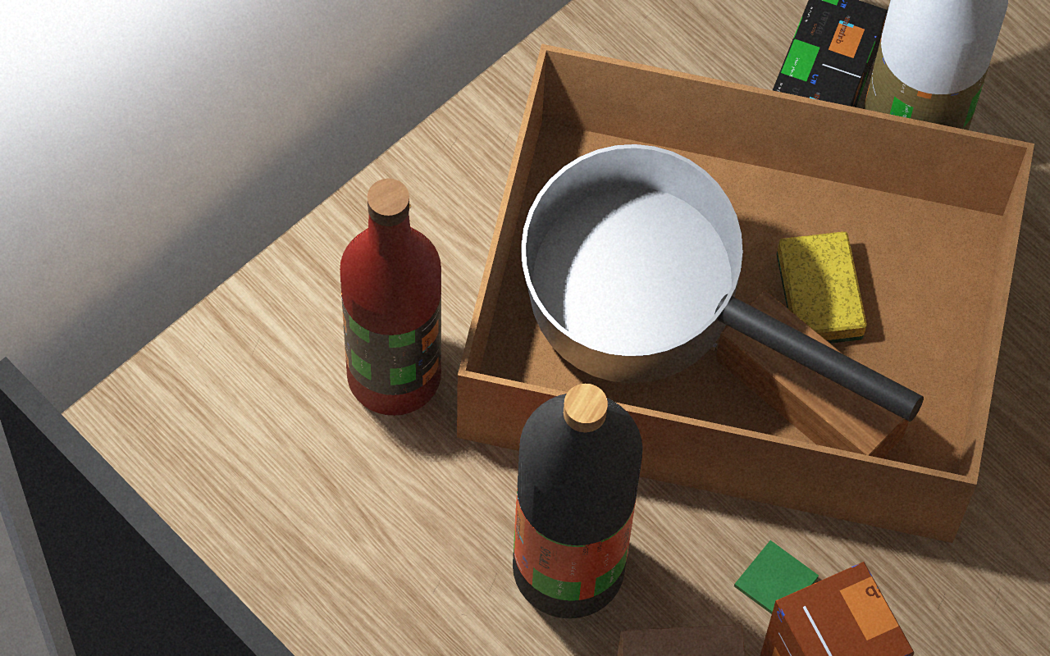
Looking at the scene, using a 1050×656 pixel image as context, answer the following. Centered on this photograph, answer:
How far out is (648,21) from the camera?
261.3 centimetres

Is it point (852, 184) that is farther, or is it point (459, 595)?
point (852, 184)

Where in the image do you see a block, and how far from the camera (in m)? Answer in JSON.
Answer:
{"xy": [808, 390], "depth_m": 2.408}

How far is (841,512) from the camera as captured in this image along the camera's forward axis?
240.8 cm

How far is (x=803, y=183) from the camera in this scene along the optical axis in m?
2.546

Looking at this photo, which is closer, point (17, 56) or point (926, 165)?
point (17, 56)

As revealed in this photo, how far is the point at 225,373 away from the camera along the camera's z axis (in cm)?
246.2

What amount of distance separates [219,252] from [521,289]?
0.271m

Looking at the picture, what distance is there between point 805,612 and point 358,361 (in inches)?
16.84

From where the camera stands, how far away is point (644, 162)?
2.411 meters

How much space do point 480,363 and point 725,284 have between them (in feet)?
0.675

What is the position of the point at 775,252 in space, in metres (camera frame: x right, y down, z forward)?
(0.206, -0.062, 2.518)

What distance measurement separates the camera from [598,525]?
2.210 m

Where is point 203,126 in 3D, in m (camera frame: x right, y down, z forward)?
(-0.251, -0.157, 2.391)

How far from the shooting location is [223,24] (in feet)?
7.526

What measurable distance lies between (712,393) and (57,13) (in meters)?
0.651

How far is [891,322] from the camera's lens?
8.179 feet

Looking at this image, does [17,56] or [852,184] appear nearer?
[17,56]
